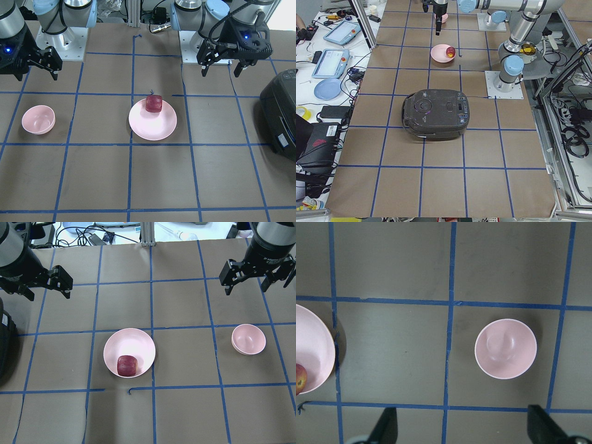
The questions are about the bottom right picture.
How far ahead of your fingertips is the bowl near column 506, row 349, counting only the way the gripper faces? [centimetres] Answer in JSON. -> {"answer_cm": 30.6}
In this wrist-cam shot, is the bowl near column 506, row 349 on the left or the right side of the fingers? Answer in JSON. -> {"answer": "right"}
